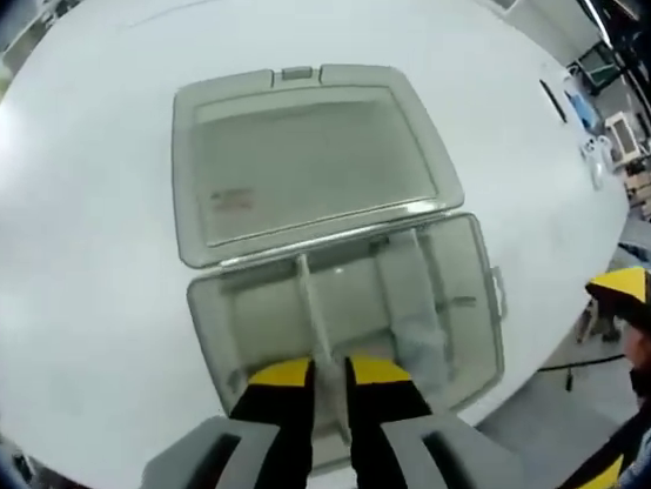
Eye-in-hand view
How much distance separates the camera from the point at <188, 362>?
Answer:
approx. 129 mm
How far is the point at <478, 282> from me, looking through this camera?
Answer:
approx. 135 mm
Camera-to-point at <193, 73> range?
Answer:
approx. 163 mm
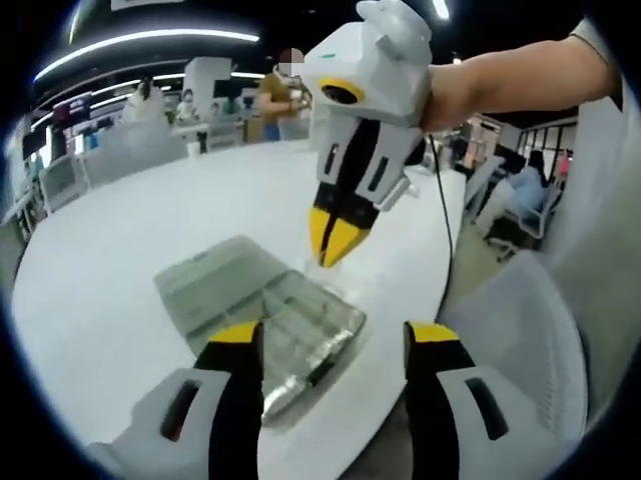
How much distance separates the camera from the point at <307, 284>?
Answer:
approx. 255 mm
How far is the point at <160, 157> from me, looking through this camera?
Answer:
approx. 861 mm
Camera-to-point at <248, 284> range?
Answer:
approx. 253 mm
